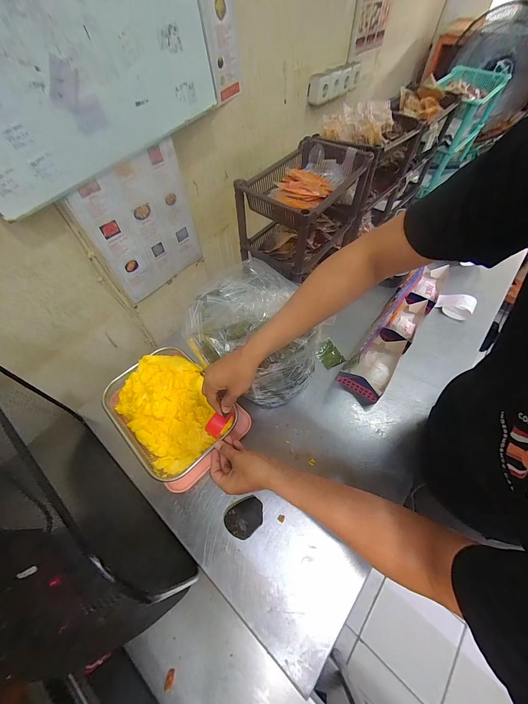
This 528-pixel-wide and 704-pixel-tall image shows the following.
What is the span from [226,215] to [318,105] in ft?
1.935

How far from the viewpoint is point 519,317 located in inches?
22.18

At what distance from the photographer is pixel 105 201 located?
611mm

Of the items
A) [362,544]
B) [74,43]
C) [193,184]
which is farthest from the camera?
[193,184]

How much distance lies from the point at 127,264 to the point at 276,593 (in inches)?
32.75

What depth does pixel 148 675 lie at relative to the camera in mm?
418

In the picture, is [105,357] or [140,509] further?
[105,357]

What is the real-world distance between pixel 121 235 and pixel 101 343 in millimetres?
379

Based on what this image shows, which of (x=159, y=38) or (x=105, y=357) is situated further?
(x=105, y=357)

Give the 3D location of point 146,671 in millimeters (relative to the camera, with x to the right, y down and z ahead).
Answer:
(-192, 521, 421)

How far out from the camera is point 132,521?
1.906 feet

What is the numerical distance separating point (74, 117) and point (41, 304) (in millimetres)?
429

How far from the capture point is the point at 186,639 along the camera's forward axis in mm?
435

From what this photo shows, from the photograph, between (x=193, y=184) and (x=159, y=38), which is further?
(x=193, y=184)

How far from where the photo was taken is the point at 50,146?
48.8cm

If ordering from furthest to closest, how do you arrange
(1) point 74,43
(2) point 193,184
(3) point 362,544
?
1. (2) point 193,184
2. (1) point 74,43
3. (3) point 362,544

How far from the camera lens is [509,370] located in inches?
22.29

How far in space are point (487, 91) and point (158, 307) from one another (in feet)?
4.507

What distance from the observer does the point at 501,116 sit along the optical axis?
1314 mm

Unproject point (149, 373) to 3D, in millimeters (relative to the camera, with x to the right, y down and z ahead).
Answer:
(-274, 51, 620)

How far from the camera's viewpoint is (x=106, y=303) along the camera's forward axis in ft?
2.657

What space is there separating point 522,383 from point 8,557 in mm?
996

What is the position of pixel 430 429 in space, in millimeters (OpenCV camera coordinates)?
(376, 174, 582)
